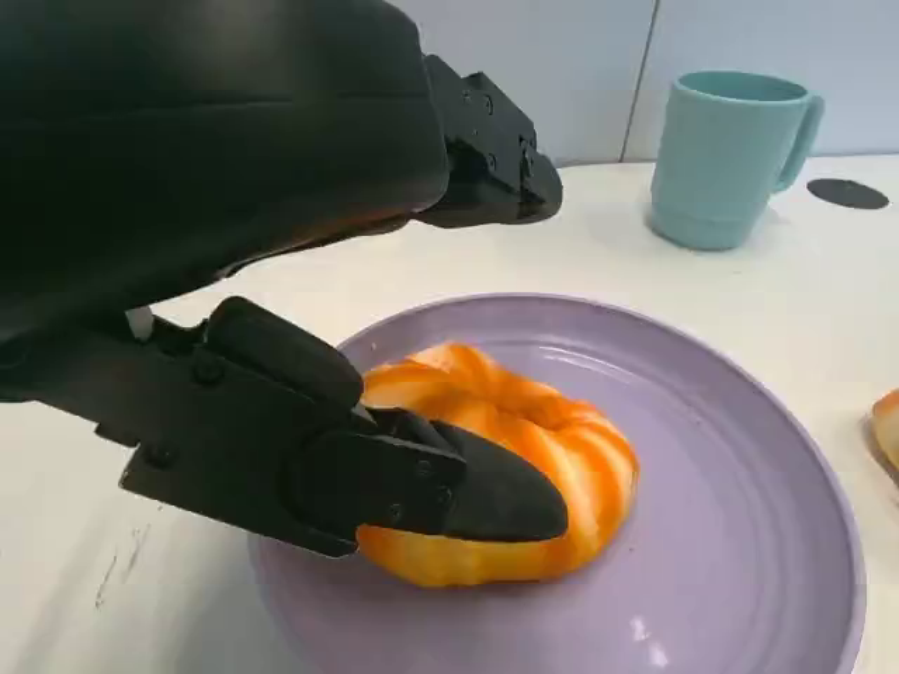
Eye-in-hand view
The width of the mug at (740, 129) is 87 millimetres.
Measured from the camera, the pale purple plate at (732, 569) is 187 millimetres away.
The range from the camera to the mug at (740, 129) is 300 millimetres.
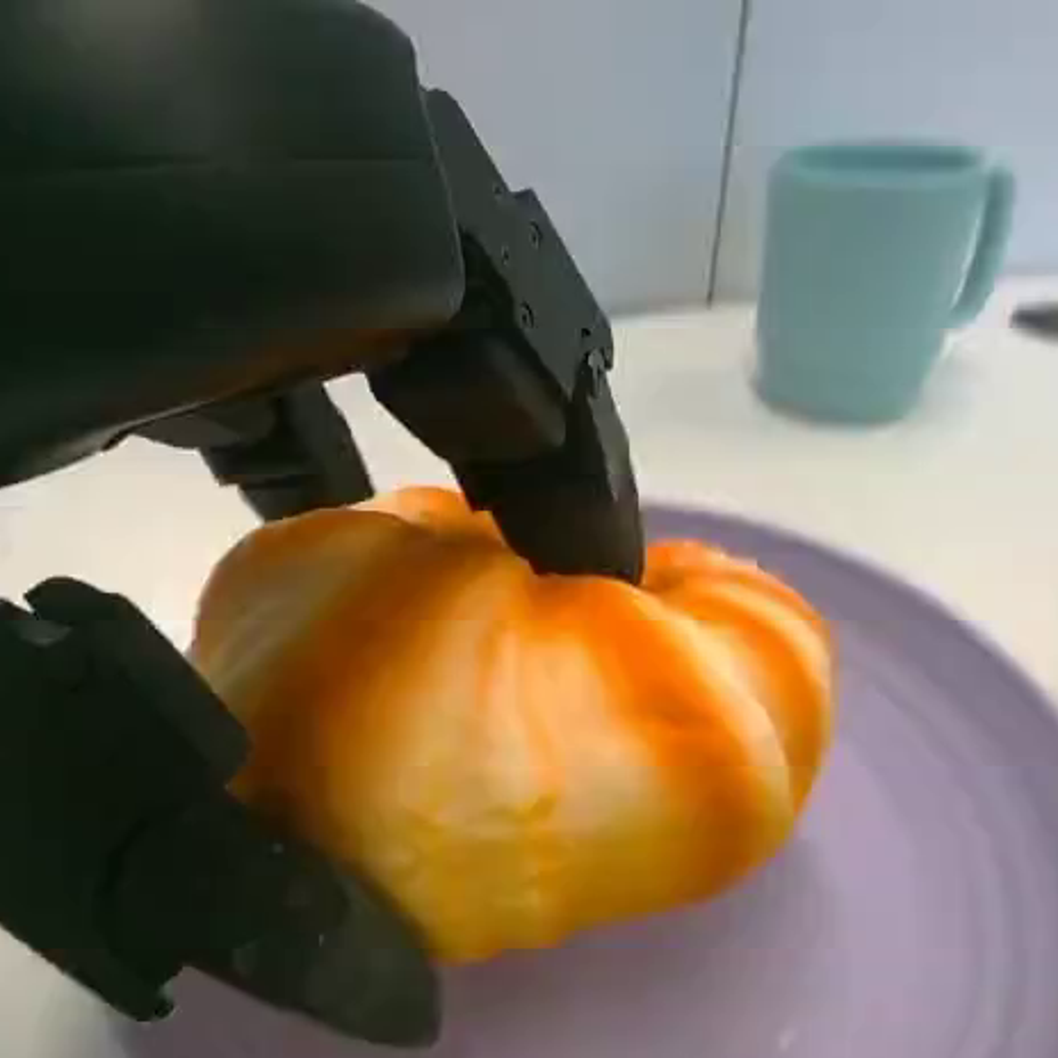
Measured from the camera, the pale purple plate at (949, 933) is 173 millimetres away.
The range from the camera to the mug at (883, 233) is 308 millimetres.
